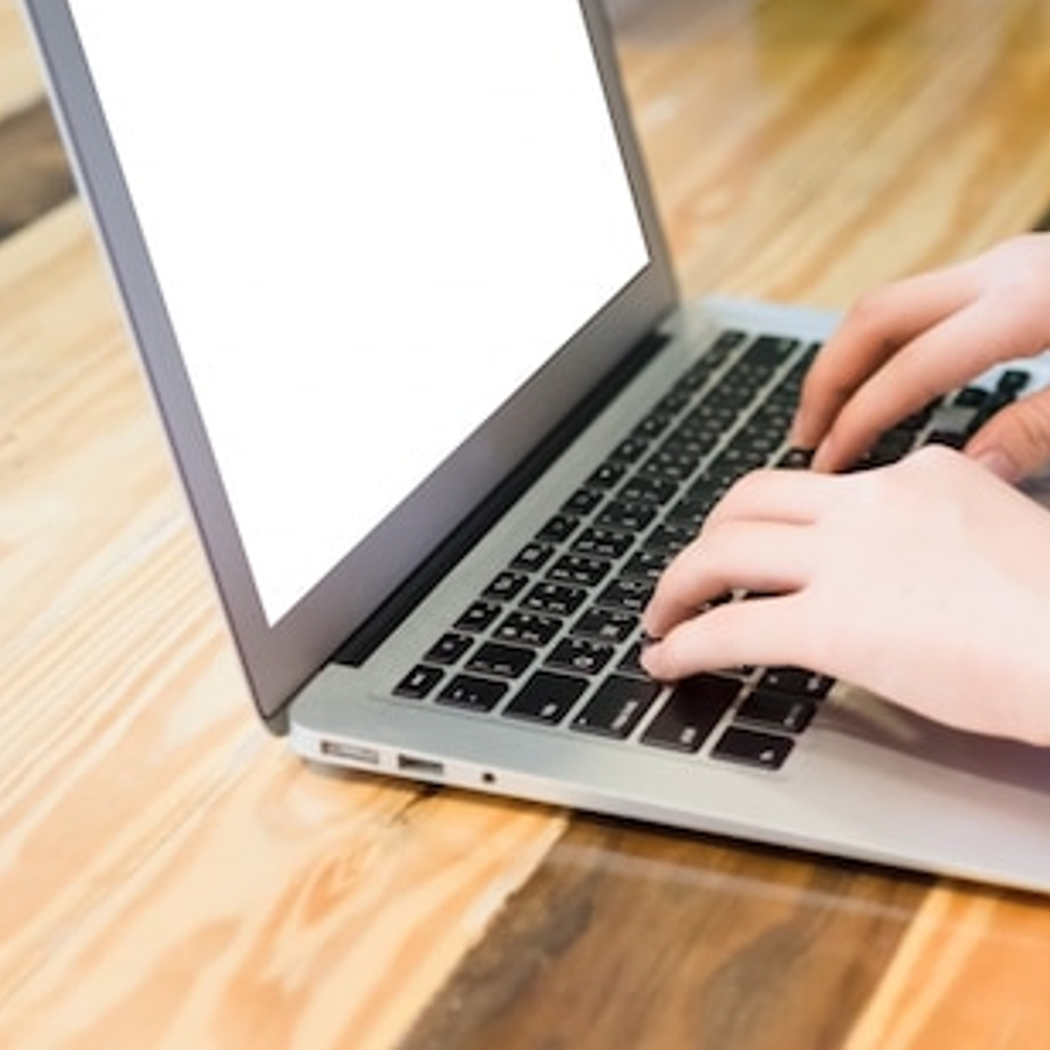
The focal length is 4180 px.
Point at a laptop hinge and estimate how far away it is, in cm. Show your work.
Pixel: (492, 509)
Endpoints: (342, 663), (663, 335)
Size in pixels = sqrt((663 - 342)^2 + (663 - 335)^2) = 459 px
True size: about 10.6 cm
Distance from the camera = focal length * true size / size in pixels = 4180 * 10.6 / 459 = 96.5 cm
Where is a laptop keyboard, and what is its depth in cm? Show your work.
Pixel: (625, 550)
Endpoints: (482, 714), (1021, 373)
Size in pixels = sqrt((1021 - 482)^2 + (714 - 373)^2) = 638 px
True size: about 14.9 cm
Distance from the camera = focal length * true size / size in pixels = 4180 * 14.9 / 638 = 97.6 cm
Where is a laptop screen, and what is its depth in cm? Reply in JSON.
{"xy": [359, 144], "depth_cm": 99.4}
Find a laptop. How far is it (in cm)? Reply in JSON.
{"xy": [516, 332], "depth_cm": 105.0}
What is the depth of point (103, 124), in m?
0.903
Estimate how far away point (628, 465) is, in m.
1.046
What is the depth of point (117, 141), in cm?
90.8
